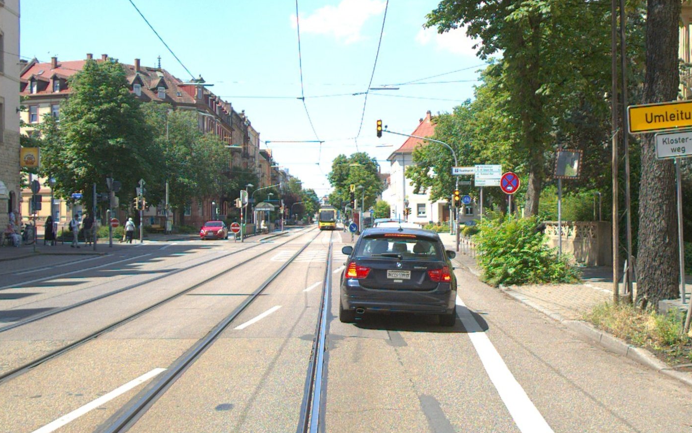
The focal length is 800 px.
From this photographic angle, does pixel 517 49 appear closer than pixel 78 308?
No

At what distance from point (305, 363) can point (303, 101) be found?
1983 cm

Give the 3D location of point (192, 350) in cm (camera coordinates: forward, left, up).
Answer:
(969, 185, -154)

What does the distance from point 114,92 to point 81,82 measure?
2.64 metres

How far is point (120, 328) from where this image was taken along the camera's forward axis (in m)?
11.6

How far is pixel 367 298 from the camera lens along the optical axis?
1127 cm

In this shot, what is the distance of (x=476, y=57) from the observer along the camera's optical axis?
23.0 meters

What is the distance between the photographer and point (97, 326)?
1196 centimetres

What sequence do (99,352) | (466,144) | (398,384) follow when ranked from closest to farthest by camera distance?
(398,384), (99,352), (466,144)

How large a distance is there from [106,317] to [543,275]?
11306 millimetres

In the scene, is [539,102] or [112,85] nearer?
[539,102]

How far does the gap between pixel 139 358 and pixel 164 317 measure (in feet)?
13.2

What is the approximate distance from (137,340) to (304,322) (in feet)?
9.12

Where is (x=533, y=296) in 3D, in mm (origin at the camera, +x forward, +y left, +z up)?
(17473, -4155, -1688)

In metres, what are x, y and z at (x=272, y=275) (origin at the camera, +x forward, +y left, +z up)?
(22.74, 2.07, -1.59)

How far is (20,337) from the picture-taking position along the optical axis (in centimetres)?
1091

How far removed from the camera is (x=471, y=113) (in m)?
60.2

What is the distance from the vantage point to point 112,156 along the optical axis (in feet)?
204

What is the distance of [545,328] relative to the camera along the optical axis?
12152mm

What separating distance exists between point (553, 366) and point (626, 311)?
11.2ft

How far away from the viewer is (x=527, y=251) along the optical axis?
2007 cm

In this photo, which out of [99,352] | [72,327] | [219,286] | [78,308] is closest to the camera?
[99,352]
